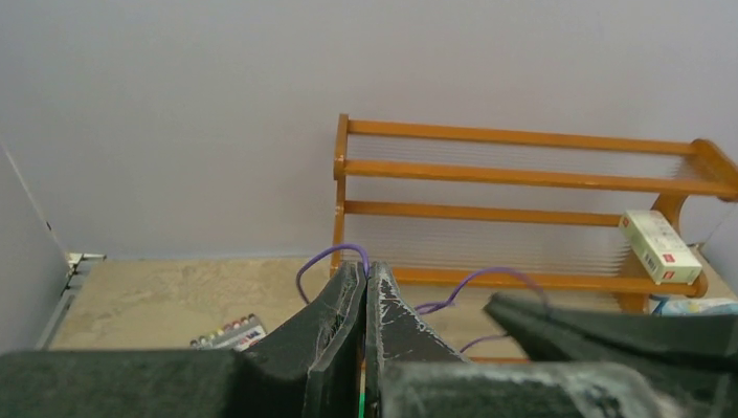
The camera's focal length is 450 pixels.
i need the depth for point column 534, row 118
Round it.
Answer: About 64 cm from the camera.
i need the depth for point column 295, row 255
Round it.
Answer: About 79 cm from the camera.
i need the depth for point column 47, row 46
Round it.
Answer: About 53 cm from the camera.
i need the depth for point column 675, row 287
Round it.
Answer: About 57 cm from the camera.
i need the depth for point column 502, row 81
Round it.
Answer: About 59 cm from the camera.
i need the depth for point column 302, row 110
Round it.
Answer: About 61 cm from the camera.
